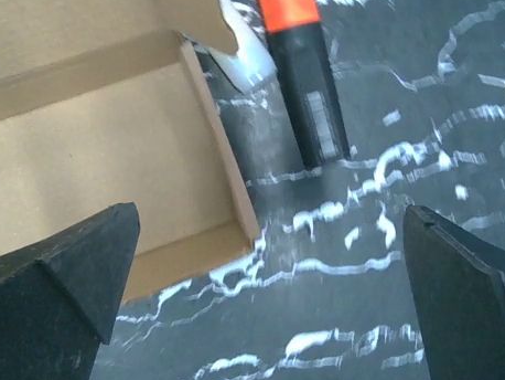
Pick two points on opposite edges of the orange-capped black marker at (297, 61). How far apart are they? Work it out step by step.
Real size ~ 2.7 cm
Opposite edges: (275, 67), (327, 55)
Size in the image = sqrt((327 - 275)**2 + (67 - 55)**2) = 53 px
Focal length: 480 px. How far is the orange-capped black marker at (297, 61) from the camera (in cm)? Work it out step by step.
Depth = focal length * real size / size in the image = 480 * 2.7 / 53 = 24.5 cm
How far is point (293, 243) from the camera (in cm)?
26.2
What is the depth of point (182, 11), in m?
0.167
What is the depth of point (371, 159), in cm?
26.4
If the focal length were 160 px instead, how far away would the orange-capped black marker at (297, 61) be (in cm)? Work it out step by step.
Depth = focal length * real size / size in the image = 160 * 2.7 / 53 = 8.2 cm
